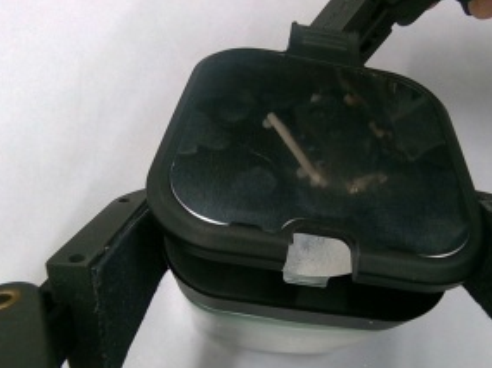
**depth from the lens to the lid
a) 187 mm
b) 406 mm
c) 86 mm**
c

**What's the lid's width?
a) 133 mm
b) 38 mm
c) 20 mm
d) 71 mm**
d

